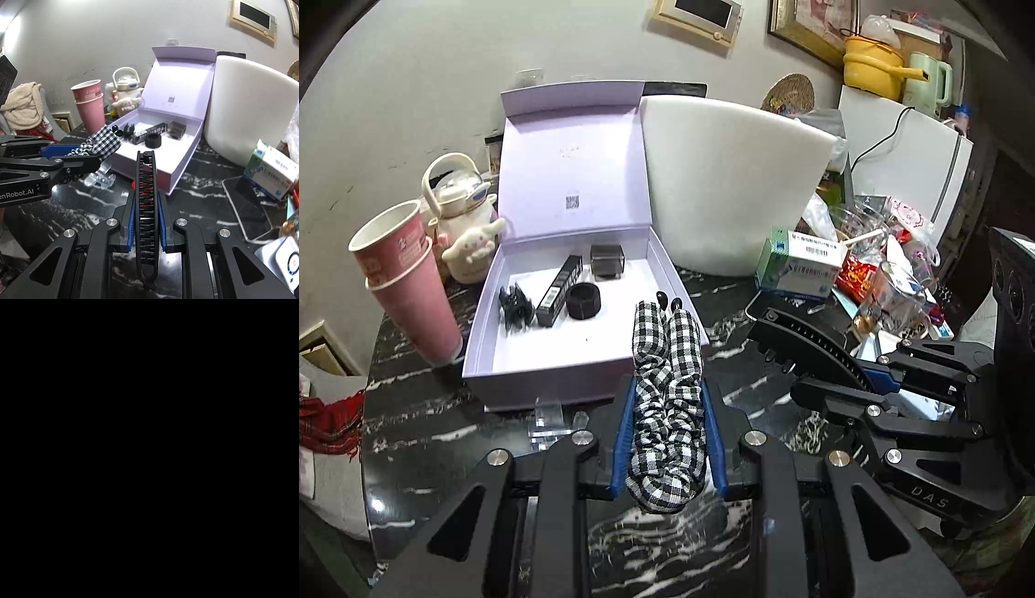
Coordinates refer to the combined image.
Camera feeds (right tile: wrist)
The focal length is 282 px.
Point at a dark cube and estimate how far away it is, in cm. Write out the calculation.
Location: (607, 261)
Endpoints: (590, 262), (624, 262)
Apparent size = 624 − 590 = 34 px
Actual size ≈ 4.6 cm
Depth = focal length × actual size ÷ apparent size = 282 × 4.6 ÷ 34 = 38.2 cm
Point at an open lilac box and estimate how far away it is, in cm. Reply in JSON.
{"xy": [557, 382], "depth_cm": 22.2}
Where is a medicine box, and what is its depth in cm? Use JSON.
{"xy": [800, 267], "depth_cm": 35.8}
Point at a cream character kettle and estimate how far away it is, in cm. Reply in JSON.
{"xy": [460, 221], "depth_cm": 28.2}
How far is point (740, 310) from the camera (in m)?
0.365
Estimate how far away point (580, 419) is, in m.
0.231
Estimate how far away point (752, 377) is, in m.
0.288
